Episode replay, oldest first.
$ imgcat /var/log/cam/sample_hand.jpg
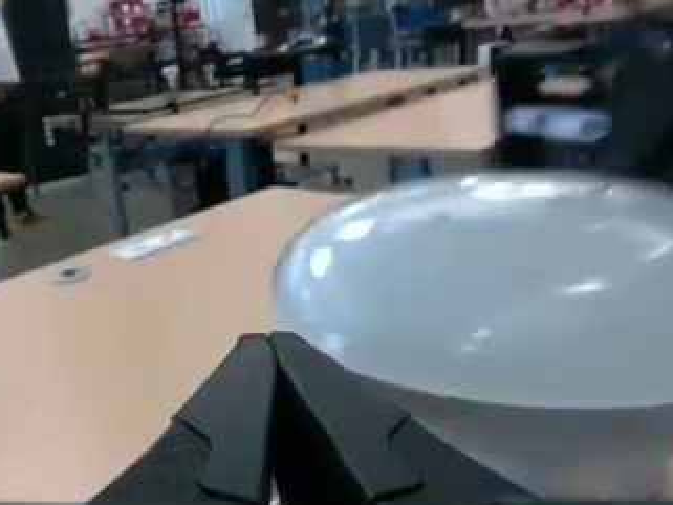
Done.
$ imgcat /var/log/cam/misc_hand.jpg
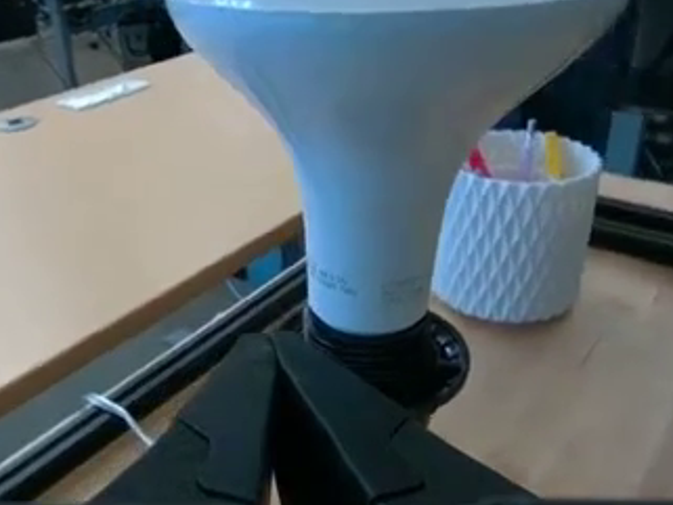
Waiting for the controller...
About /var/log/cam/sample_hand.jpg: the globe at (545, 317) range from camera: 13cm
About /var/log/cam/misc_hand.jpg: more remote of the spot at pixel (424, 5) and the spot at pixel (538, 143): the spot at pixel (538, 143)
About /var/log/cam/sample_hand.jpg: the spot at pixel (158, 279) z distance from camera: 109cm
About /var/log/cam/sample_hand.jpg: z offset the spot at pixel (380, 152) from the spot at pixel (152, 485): 201cm
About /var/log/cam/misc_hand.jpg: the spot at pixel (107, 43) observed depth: 335cm
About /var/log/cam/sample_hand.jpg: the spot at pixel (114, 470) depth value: 61cm
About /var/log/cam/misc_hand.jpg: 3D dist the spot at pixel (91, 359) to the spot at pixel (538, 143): 42cm
